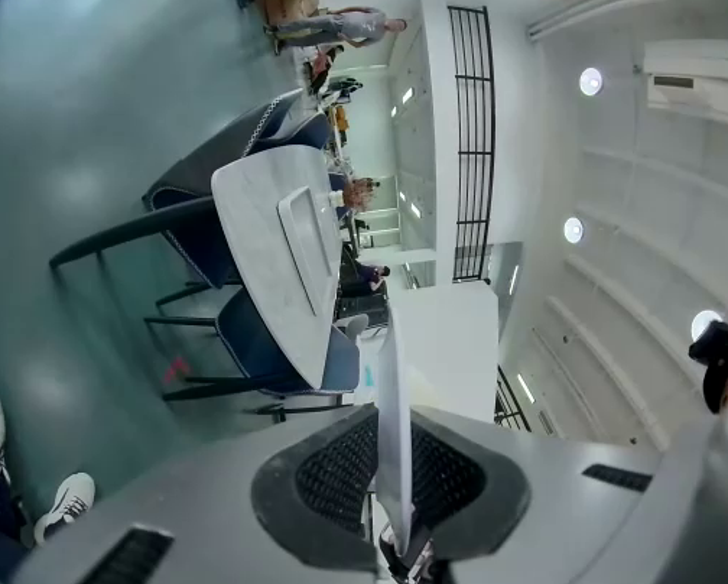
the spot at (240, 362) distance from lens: 0.72 m
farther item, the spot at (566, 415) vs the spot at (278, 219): the spot at (566, 415)
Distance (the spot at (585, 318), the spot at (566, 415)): 2.55 m
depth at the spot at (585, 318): 3.58 m
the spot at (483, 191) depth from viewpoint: 3.89 m
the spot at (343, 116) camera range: 4.98 m
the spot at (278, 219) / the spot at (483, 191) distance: 4.69 m
